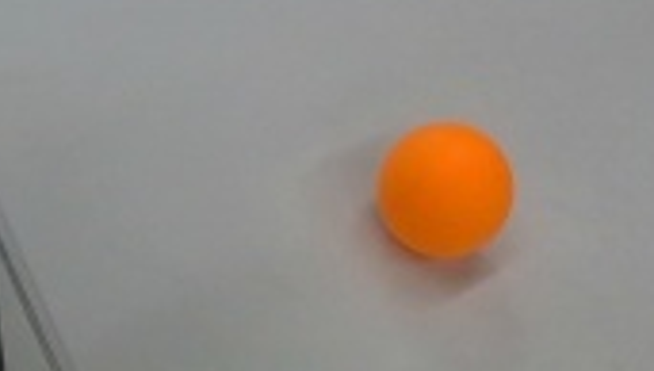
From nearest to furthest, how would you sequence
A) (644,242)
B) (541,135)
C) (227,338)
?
(227,338), (644,242), (541,135)

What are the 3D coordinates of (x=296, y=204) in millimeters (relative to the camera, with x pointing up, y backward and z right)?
(-6, -260, -10)

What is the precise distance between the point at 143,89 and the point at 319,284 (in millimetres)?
90

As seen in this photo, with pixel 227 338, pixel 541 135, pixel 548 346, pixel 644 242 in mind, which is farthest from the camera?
pixel 541 135

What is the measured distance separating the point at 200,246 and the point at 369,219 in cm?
5.6

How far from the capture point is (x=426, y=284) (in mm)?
254

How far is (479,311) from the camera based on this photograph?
0.829ft

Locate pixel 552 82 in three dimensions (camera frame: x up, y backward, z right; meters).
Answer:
(0.040, -0.334, 0.087)

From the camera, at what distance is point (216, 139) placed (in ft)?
0.881

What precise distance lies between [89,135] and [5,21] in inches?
2.28

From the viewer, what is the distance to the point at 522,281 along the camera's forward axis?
265 mm

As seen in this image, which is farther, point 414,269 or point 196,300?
point 414,269

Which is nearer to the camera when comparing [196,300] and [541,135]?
[196,300]

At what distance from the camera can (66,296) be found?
218 millimetres

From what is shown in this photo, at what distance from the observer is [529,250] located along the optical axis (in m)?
0.275

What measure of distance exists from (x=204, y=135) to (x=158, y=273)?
2.20 inches

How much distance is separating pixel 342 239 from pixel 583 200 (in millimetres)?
94

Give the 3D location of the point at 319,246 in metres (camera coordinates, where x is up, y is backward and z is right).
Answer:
(-0.019, -0.252, -0.003)

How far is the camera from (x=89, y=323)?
0.704 feet

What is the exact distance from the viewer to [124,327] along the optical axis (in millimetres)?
217

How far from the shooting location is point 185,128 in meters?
0.268

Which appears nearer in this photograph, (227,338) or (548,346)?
(227,338)

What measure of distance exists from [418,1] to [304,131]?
0.097 meters
